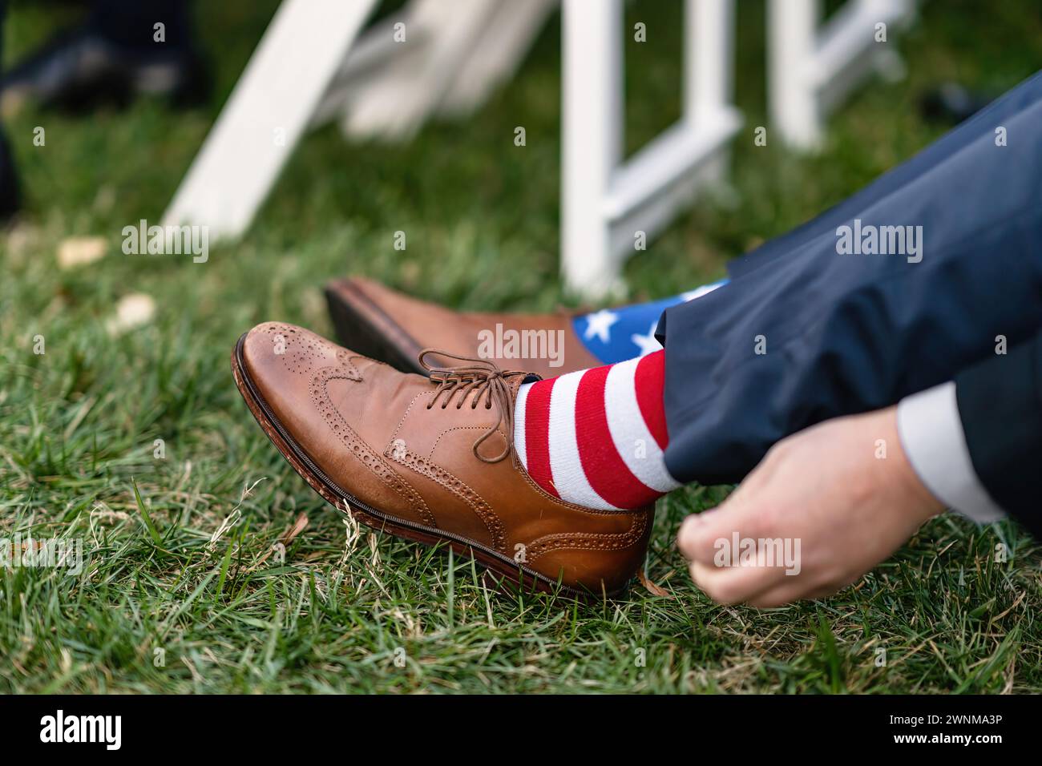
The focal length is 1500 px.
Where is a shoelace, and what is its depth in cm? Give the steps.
Location: (478, 384)
Opposite edges: (434, 348), (513, 448)
Size in the image = √((513 − 434)² + (448 − 348)²) = 127 px
True size ≈ 8.3 cm
Distance from the camera = focal length × true size ÷ size in the image = 1500 × 8.3 ÷ 127 = 98.0 cm
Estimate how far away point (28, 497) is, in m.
1.036
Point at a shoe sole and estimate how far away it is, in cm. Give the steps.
Location: (391, 522)
Opposite edges: (232, 372), (613, 597)
Size in the image = √((613 − 232)² + (597 − 372)²) = 442 px
True size ≈ 29.1 cm
Distance from the camera = focal length × true size ÷ size in the image = 1500 × 29.1 ÷ 442 = 98.8 cm
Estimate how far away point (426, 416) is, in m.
0.974
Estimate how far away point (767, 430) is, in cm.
84.1
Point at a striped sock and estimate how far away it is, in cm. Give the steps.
Location: (597, 435)
Opposite edges: (514, 441), (664, 429)
Size in the image = √((664 − 514)² + (441 − 429)²) = 150 px
True size ≈ 9.3 cm
Distance from the camera = focal length × true size ÷ size in the image = 1500 × 9.3 ÷ 150 = 93.0 cm
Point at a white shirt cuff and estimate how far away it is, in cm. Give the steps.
Location: (943, 453)
Opposite edges: (914, 394), (979, 523)
Size in the image = √((979 − 914)² + (523 − 394)²) = 144 px
True size ≈ 7.6 cm
Distance from the camera = focal length × true size ÷ size in the image = 1500 × 7.6 ÷ 144 = 79.2 cm
